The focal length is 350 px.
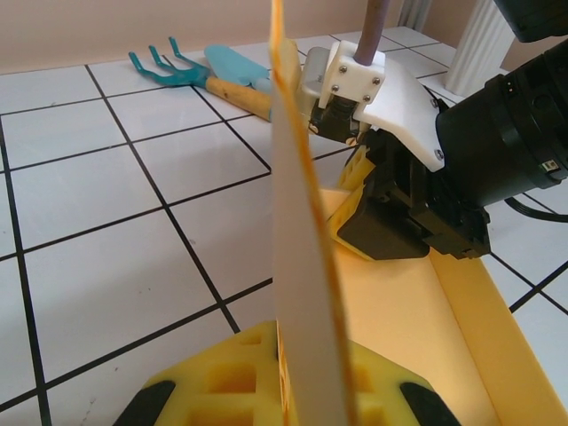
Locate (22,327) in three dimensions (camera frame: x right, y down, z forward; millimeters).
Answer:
(-147, 63, 197)

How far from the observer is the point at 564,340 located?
8.69 inches

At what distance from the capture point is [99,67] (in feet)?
1.455

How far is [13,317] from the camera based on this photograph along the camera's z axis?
20.1cm

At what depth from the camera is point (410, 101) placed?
7.10 inches

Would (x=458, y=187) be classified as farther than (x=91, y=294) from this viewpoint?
No

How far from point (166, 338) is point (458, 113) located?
0.199 m

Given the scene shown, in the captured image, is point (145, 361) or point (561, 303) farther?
point (561, 303)

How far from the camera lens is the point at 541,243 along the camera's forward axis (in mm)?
284

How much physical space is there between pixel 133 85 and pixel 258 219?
26.5 cm

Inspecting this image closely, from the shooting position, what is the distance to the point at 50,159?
1.001 ft

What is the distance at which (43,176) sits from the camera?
28.9 centimetres

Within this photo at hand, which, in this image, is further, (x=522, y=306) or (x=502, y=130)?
(x=522, y=306)

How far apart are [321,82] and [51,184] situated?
0.788 feet

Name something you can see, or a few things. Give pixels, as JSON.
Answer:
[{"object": "box", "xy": [302, 231]}]

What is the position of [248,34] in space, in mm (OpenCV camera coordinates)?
(-56, -295, 570)

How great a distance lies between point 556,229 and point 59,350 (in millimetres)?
378

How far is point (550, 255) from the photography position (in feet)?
0.903
